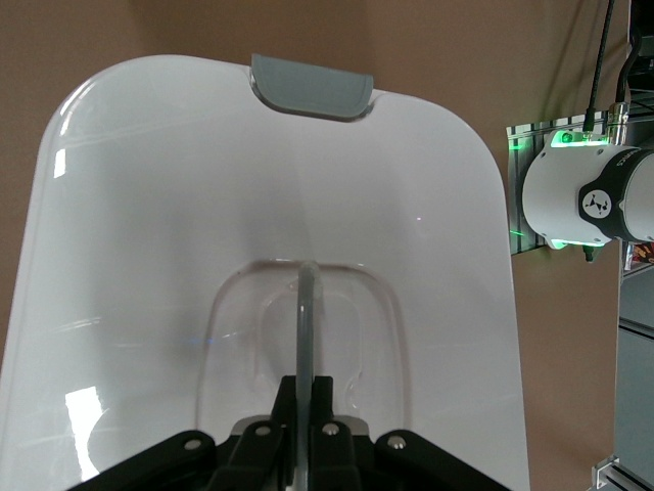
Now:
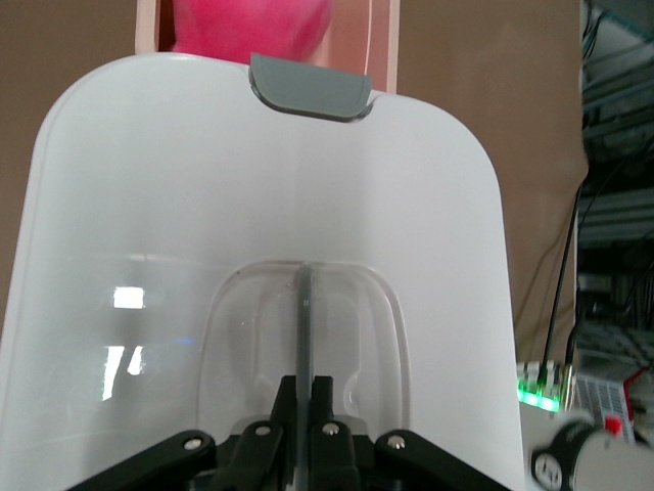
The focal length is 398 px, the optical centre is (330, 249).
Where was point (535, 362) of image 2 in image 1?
[580, 115]
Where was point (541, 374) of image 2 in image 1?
[587, 122]
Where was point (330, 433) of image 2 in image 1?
on the gripper
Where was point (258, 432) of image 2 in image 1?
on the gripper
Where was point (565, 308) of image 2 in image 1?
[617, 42]
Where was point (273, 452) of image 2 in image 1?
on the gripper
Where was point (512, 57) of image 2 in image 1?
out of view
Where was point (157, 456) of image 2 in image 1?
on the gripper
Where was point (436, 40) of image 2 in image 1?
out of view
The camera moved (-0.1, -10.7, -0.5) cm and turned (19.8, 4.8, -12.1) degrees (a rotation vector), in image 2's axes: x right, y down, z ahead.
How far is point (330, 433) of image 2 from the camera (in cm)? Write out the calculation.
In image 1: it moves with the camera, so can't triangulate
Depth: about 11.5 cm
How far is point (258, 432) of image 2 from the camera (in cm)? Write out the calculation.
In image 1: it moves with the camera, so can't triangulate
Depth: about 11.6 cm
